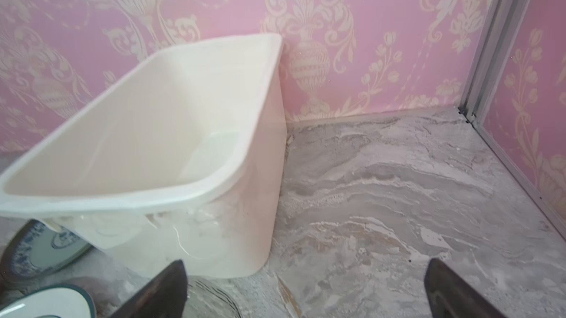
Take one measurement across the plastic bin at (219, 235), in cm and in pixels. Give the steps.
Real size ~ 27.8 cm
Edge pixels: (134, 271), (136, 66)
Apparent size = sqrt((136 - 134)**2 + (271 - 66)**2) = 205 px
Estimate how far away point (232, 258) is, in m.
0.26
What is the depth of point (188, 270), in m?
0.29
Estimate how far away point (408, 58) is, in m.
0.46
